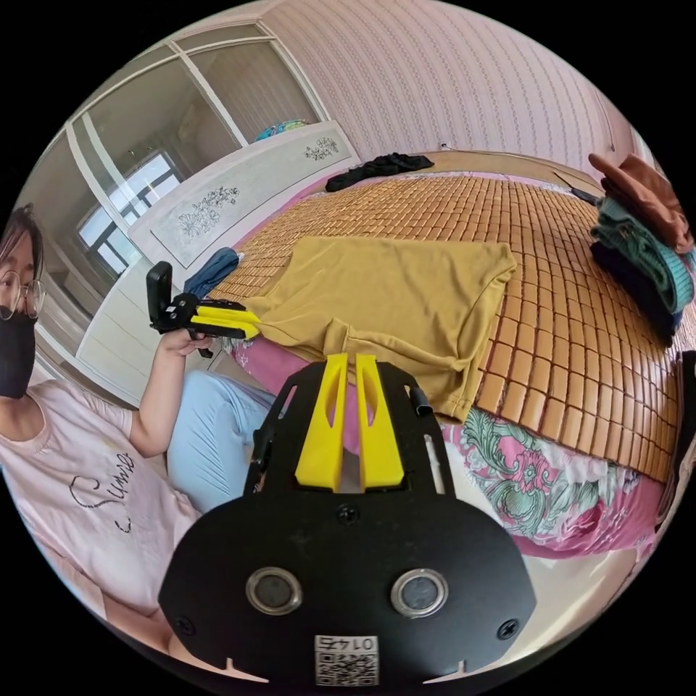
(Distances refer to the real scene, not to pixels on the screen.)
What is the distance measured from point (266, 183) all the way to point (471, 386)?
5.288ft

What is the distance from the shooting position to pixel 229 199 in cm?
91.6

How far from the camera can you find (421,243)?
0.325 metres

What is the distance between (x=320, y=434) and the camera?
0.236 feet

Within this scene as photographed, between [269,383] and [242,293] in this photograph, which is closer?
[269,383]

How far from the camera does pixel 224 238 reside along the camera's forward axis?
99.3 cm

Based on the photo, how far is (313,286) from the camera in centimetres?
40.0

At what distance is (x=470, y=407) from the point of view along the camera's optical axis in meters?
0.168

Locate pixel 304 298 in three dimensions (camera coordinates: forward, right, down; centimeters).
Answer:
(38.7, -8.6, -11.0)

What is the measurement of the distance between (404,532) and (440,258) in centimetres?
35.6

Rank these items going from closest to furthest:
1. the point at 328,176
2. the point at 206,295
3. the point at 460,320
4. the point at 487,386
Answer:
1. the point at 487,386
2. the point at 460,320
3. the point at 206,295
4. the point at 328,176

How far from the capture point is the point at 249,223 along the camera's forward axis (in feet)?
3.510

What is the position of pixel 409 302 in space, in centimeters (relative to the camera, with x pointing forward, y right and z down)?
(28.6, 9.0, -7.6)

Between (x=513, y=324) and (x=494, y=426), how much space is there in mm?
132

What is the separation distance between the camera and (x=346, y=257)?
41.6 centimetres

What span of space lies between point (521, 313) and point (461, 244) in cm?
15.4

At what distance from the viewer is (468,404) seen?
0.556 ft

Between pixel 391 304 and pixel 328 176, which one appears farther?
pixel 328 176

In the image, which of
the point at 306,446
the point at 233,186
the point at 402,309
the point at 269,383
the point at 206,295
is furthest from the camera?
the point at 233,186

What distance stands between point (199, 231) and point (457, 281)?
133.9 centimetres

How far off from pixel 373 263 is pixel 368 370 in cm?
32.8

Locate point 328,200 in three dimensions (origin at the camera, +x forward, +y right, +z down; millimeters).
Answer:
(846, -103, -764)

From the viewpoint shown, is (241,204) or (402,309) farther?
(241,204)
